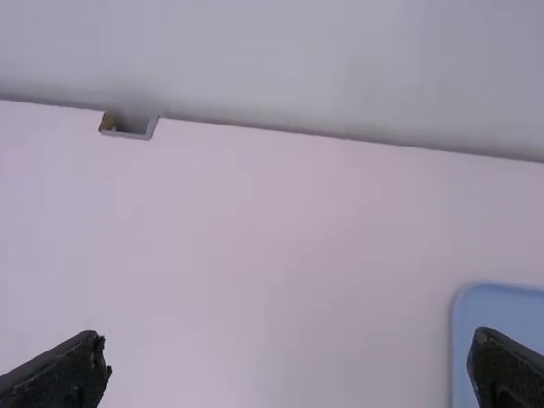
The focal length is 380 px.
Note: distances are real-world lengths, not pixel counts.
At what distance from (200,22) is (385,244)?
0.882ft

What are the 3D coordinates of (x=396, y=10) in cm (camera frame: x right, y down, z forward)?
(9.9, -15.4, 29.6)

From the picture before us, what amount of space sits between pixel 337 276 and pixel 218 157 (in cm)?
18.0

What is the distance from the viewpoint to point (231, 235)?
37.6 cm

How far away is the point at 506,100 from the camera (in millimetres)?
352

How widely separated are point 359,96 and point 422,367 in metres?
0.27

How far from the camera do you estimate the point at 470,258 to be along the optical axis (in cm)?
35.3

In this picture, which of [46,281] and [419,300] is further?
[46,281]

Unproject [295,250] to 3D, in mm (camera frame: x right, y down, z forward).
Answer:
(23, 45, 366)

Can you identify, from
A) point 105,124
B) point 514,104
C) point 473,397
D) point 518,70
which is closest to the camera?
point 473,397

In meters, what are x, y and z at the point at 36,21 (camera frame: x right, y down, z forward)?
(-0.231, -0.179, 0.378)

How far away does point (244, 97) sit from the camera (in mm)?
420

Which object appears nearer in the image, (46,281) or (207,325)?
(207,325)

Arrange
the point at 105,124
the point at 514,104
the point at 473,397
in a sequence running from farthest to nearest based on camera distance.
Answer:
the point at 105,124 > the point at 514,104 > the point at 473,397

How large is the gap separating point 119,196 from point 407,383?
1.088 feet

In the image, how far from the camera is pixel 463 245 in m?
0.36

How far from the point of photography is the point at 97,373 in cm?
9.2

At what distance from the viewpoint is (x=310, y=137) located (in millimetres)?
422

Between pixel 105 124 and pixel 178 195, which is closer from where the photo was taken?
pixel 178 195

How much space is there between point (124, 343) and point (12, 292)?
124mm

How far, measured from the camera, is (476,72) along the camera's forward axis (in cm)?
33.2

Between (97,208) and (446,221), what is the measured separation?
0.36m

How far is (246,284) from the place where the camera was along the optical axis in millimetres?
354
